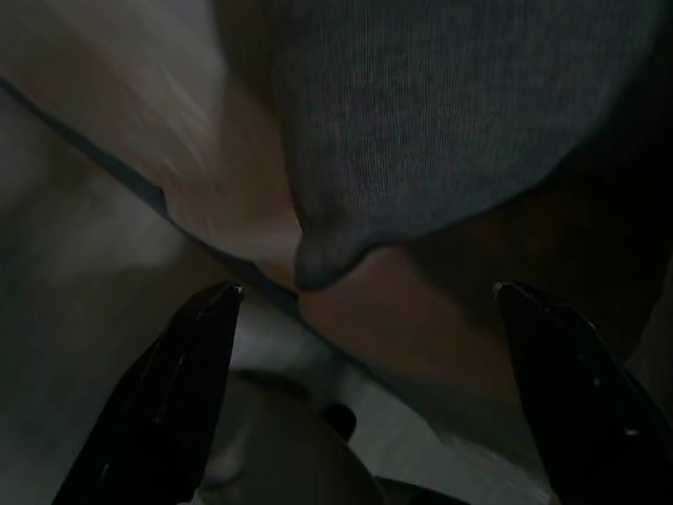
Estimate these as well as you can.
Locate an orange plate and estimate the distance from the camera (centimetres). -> orange plate not visible
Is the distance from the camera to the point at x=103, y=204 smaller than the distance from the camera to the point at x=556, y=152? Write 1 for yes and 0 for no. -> 0
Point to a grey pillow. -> x=442, y=126
